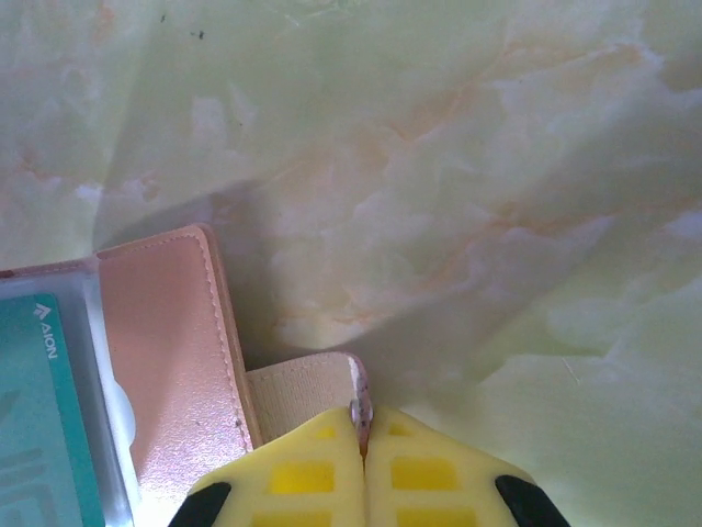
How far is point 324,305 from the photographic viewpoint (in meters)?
0.115

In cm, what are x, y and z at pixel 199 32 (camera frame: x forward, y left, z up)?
(12.5, 4.6, 6.8)

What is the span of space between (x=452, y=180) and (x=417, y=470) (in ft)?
0.202

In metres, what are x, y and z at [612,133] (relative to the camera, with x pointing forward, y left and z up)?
(0.085, -0.052, 0.026)

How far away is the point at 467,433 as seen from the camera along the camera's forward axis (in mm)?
102

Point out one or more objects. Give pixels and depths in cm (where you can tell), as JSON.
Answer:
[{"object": "open card holder", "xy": [166, 342], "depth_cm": 12.5}, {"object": "teal credit card", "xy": [44, 417]}]

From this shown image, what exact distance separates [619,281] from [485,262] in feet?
0.088

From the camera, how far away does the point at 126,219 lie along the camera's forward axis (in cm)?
14.4

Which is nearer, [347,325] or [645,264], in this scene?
[645,264]

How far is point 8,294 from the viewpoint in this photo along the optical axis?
135mm

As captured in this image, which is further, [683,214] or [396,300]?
[396,300]

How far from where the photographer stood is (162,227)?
137 millimetres

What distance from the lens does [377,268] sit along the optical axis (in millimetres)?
108

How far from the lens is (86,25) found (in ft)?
0.473

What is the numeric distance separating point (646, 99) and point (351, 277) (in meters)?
0.073

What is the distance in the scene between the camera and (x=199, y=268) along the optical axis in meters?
0.119

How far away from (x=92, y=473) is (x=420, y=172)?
137 mm
